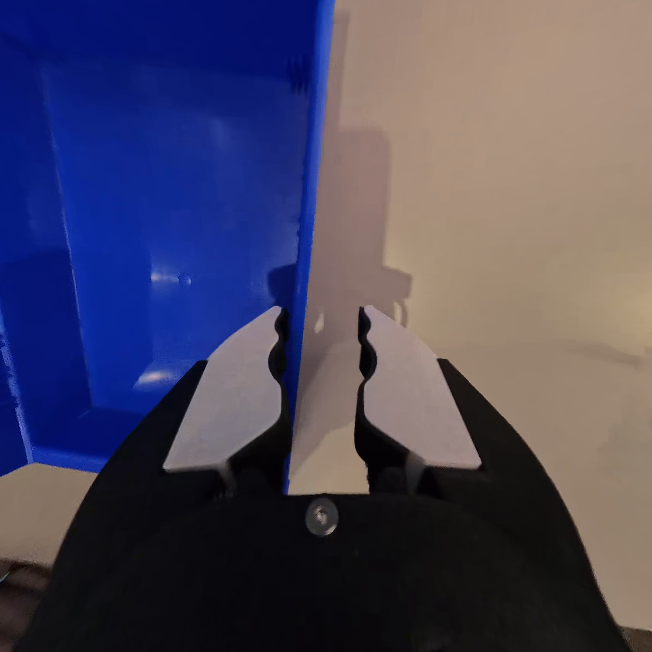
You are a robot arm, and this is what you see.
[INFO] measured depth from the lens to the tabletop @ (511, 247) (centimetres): 19.0
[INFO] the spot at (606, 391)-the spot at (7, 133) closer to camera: spot at (7, 133)
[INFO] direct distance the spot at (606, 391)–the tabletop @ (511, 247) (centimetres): 14.0
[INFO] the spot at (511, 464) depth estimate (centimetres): 6.3
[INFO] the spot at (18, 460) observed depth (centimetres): 20.0
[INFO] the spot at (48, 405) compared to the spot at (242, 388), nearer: spot at (242, 388)
